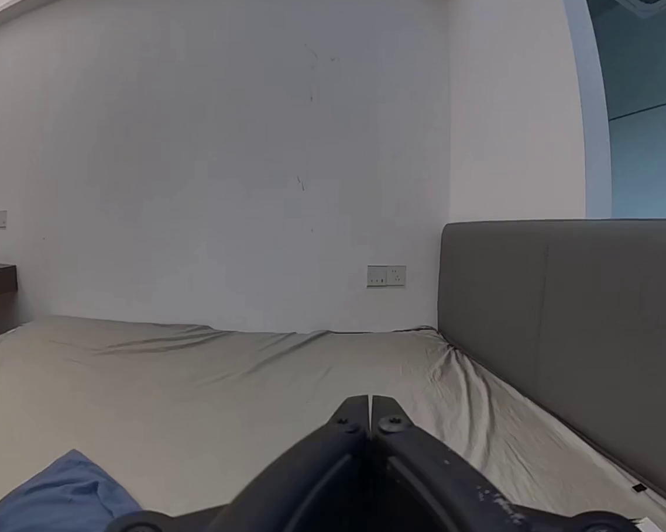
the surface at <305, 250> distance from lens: 1.4 meters
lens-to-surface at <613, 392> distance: 0.5 meters
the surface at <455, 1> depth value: 1.2 meters
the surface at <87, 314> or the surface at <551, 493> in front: the surface at <551, 493>
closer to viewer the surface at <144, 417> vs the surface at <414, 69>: the surface at <144, 417>
